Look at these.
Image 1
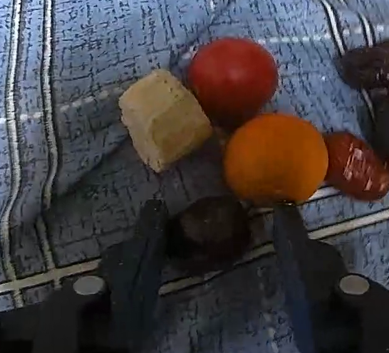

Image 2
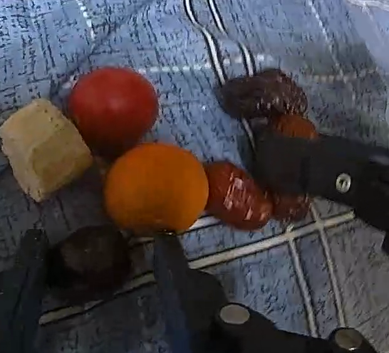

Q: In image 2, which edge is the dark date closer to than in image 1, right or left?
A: Left.
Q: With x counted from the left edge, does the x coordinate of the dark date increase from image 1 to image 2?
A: No.
